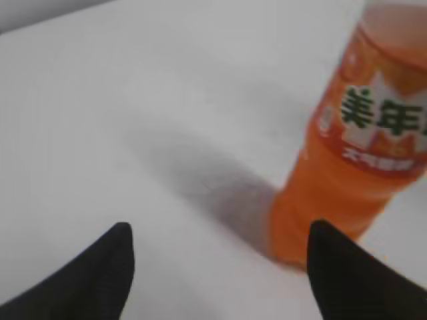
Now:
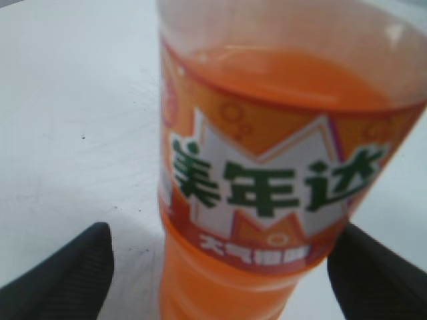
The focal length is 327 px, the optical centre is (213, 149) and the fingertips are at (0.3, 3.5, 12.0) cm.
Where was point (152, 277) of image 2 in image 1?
[258, 205]
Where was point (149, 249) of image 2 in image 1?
[256, 187]
